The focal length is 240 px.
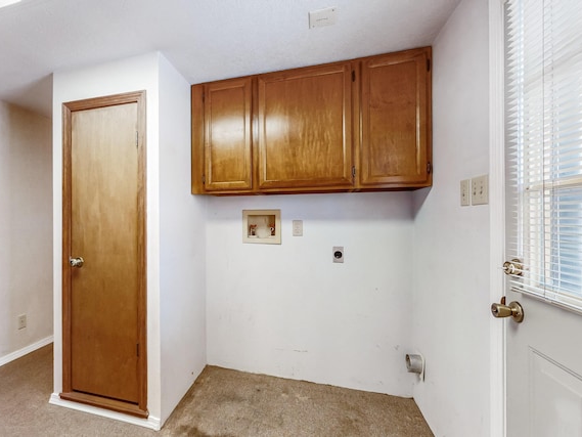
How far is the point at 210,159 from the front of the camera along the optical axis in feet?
5.69

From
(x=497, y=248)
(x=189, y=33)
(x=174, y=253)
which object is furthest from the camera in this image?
(x=174, y=253)

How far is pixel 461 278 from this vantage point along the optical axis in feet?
3.83

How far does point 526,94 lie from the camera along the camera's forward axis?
0.84 m

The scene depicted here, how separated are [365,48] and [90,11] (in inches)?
58.2

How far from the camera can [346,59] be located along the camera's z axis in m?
1.55

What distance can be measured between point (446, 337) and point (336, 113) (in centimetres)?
145

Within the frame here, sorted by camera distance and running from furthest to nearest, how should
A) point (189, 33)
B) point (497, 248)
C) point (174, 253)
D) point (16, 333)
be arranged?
1. point (16, 333)
2. point (174, 253)
3. point (189, 33)
4. point (497, 248)

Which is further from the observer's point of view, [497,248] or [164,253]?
[164,253]

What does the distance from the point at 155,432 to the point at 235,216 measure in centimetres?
147

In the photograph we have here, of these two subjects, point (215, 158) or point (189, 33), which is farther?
point (215, 158)

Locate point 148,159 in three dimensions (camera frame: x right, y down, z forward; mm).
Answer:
(-885, -367, 1433)

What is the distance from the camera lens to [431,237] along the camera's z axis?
148 centimetres

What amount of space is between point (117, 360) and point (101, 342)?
0.16 m

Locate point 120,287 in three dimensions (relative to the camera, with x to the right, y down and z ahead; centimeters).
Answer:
(-110, 44, 148)

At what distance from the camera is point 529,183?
0.84 meters

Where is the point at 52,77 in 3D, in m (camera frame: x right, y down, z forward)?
(-1.72, -1.02, 1.64)

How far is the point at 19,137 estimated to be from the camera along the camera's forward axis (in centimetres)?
212

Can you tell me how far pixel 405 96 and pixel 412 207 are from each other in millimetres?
731

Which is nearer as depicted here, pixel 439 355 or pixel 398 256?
pixel 439 355

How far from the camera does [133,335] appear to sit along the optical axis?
1.47 m

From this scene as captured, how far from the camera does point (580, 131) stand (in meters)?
0.67

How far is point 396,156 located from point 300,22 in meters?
0.91
